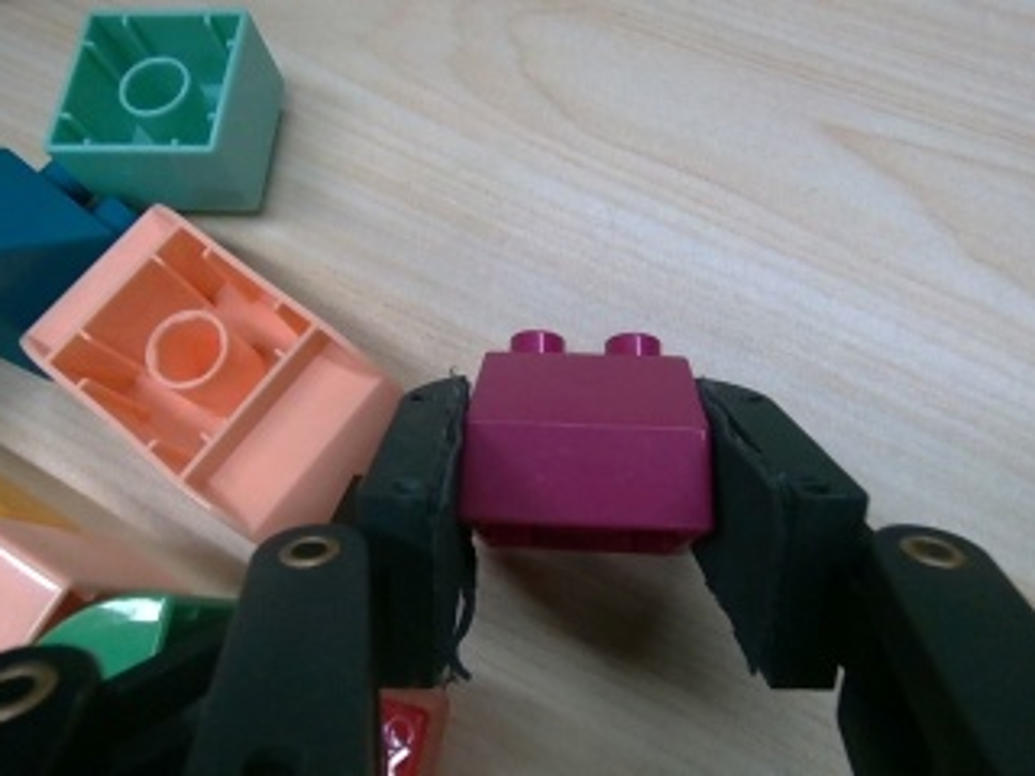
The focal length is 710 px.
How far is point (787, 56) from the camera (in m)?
0.146
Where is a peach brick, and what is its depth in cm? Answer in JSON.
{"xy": [205, 389], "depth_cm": 10.8}
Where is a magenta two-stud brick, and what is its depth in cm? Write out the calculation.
Location: (587, 463)
Opposite edges: (465, 448), (711, 455)
Apparent span = √((711 − 465)² + (455 − 448)²) = 246 px
Actual span ≈ 2.8 cm
Distance = focal length × actual span ÷ apparent span = 710 × 2.8 ÷ 246 = 8.1 cm
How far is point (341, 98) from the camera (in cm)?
15.0
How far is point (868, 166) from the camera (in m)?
0.137
